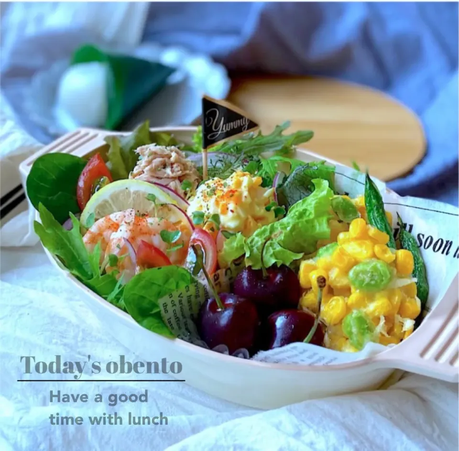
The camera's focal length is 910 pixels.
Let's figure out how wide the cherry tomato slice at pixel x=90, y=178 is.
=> 1.5 centimeters
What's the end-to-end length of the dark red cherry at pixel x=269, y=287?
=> 2.7 centimeters
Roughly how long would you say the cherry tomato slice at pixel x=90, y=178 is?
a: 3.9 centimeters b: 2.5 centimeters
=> b
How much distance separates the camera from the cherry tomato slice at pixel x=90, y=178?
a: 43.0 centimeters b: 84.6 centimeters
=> a
